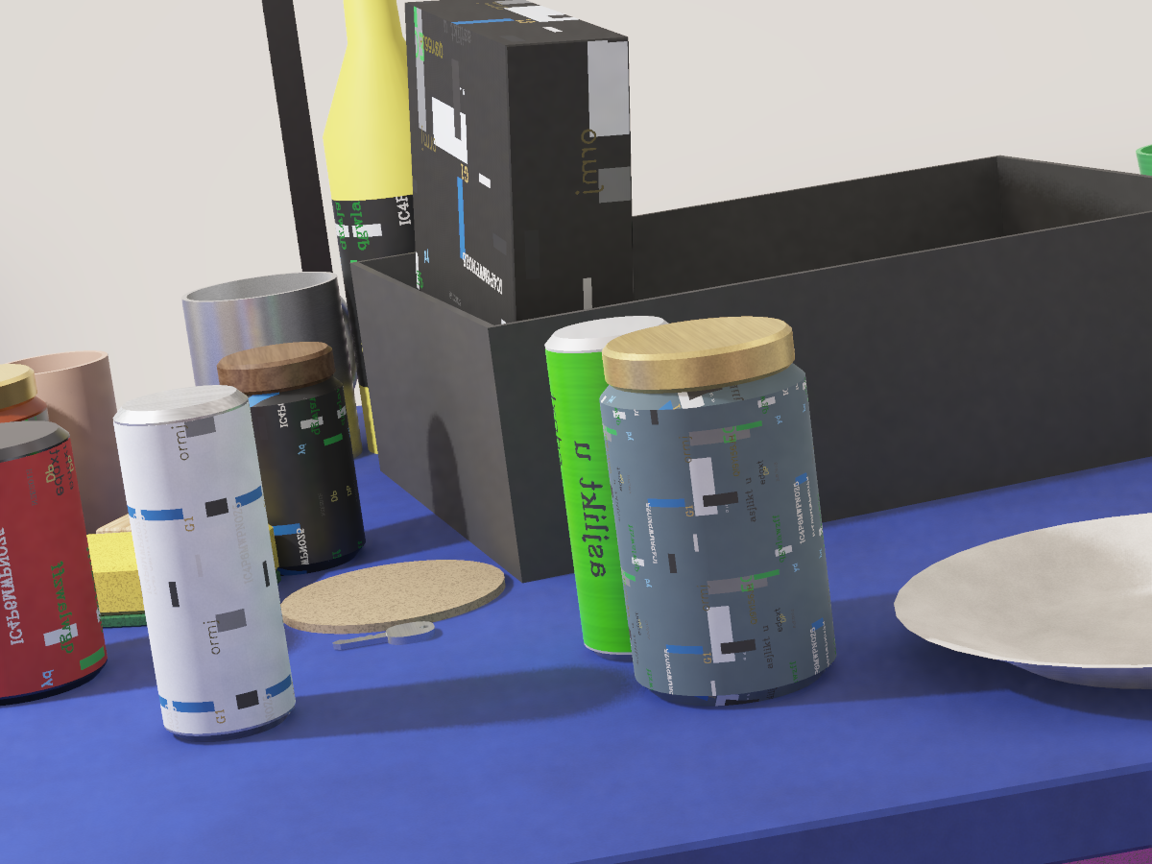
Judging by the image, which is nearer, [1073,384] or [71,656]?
[71,656]

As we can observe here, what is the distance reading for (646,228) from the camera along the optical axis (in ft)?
4.98

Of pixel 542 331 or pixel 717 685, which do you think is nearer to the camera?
pixel 717 685

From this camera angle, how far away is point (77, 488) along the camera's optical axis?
1142 mm

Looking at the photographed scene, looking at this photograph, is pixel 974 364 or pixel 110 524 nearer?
pixel 974 364

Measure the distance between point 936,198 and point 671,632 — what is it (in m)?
0.64

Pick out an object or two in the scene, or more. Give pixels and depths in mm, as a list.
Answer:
- coaster [393, 596]: 1205 mm
- key [393, 636]: 1142 mm

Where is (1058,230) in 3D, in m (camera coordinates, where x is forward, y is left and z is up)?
(1.265, -0.231, 0.096)

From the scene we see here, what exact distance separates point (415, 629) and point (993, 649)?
0.27 m

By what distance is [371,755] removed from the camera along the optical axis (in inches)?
39.23

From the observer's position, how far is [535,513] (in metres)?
1.21

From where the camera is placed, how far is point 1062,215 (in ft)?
4.93

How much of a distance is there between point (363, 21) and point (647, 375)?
584 mm

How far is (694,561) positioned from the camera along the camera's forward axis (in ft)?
3.23

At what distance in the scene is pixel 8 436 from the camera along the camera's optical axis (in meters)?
1.13

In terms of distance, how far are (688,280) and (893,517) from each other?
1.058 ft

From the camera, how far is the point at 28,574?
111.5cm

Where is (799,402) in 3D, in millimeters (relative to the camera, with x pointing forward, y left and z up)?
(991, -84, 11)
